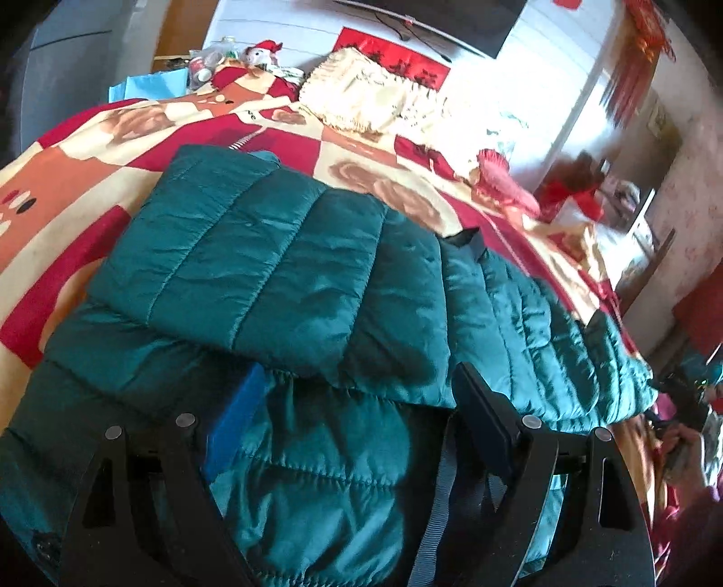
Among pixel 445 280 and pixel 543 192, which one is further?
pixel 543 192

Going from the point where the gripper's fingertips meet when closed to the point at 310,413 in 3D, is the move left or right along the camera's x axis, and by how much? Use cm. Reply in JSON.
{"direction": "left", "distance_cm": 2.0}

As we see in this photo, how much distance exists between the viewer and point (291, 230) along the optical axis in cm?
15.7

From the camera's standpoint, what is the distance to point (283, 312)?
124 millimetres

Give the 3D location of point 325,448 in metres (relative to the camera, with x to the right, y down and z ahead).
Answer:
(-0.013, 0.062, 0.101)

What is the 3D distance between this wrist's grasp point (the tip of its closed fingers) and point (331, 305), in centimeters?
3.2

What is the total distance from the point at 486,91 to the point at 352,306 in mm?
1272

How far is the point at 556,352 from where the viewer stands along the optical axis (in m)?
0.20

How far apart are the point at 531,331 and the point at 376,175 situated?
1.227ft

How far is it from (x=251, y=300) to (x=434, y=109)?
3.714 feet

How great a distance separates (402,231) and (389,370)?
110 millimetres

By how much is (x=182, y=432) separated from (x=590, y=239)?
1.09 metres

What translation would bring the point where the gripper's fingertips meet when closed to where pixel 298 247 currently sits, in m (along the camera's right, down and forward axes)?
(-0.032, -0.062, 0.020)

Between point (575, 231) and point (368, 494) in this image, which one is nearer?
point (368, 494)

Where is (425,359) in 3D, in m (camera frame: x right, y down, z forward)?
(0.033, 0.031, 0.130)

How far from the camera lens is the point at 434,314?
0.491ft

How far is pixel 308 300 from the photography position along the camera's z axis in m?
0.13

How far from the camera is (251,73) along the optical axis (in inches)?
26.07

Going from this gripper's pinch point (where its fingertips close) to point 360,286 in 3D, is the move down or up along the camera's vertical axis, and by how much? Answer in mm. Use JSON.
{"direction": "up", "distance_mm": 39}

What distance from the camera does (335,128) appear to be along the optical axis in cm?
81.6

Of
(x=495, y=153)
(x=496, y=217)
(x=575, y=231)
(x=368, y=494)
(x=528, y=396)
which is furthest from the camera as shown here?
(x=495, y=153)

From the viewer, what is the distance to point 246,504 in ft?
0.24

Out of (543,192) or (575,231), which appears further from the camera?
(543,192)

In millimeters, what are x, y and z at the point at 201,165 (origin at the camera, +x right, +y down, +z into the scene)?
(-114, -95, 164)

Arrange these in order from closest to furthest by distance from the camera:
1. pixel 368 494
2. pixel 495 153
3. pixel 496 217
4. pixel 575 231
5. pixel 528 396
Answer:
pixel 368 494 → pixel 528 396 → pixel 496 217 → pixel 575 231 → pixel 495 153

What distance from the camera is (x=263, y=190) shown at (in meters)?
0.17

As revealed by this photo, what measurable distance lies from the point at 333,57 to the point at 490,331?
3.591ft
